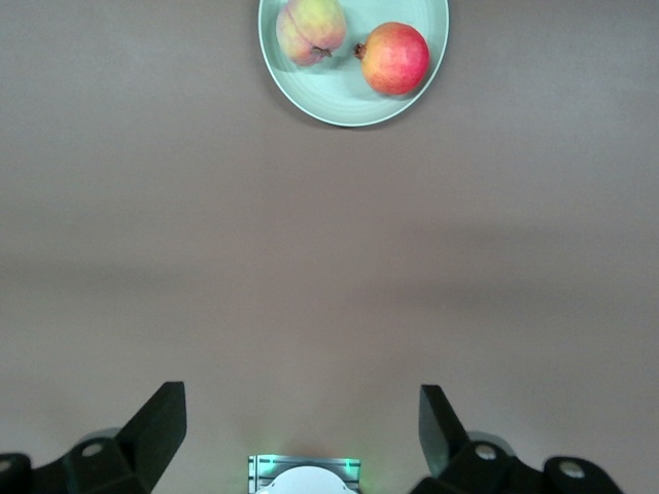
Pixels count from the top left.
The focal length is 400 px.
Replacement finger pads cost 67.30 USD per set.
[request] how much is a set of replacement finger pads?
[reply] 67.30 USD
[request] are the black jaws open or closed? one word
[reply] Open
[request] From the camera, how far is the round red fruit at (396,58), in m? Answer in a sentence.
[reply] The distance between the camera and the round red fruit at (396,58) comes out to 0.431 meters.
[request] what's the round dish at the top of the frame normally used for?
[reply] It's normally used for serving or holding food.
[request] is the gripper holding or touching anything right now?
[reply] No, the gripper is open and not touching anything.
